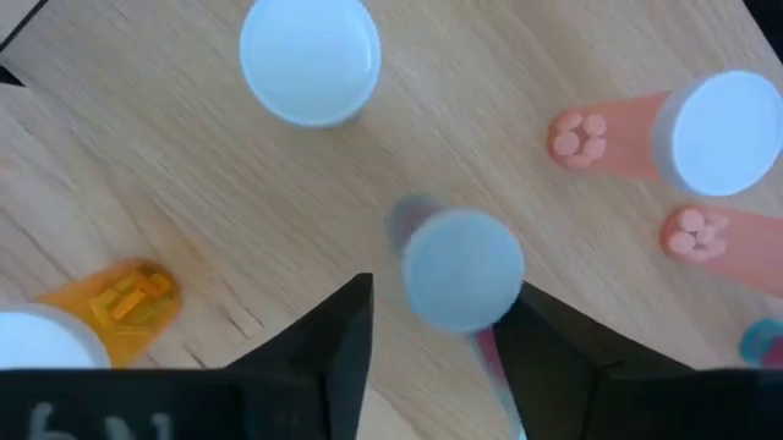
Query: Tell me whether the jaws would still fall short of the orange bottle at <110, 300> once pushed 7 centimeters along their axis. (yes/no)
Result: no
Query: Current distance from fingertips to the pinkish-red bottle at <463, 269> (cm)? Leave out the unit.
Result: 2.5
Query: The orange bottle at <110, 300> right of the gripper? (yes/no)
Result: no
